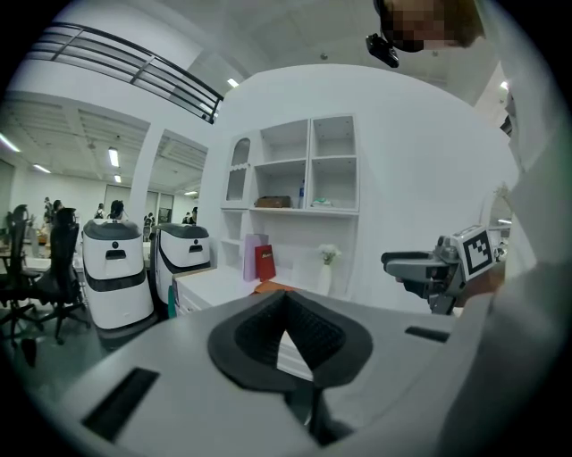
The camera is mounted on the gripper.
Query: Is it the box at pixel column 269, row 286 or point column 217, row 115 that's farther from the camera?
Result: Point column 217, row 115
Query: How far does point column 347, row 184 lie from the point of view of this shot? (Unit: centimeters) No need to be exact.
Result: 88 cm
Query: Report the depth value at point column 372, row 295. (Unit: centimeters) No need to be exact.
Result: 78 cm
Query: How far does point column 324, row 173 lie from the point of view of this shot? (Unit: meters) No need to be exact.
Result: 0.94 m
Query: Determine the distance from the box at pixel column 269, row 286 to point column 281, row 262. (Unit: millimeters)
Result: 393 mm
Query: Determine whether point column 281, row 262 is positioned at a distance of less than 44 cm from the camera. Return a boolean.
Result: False
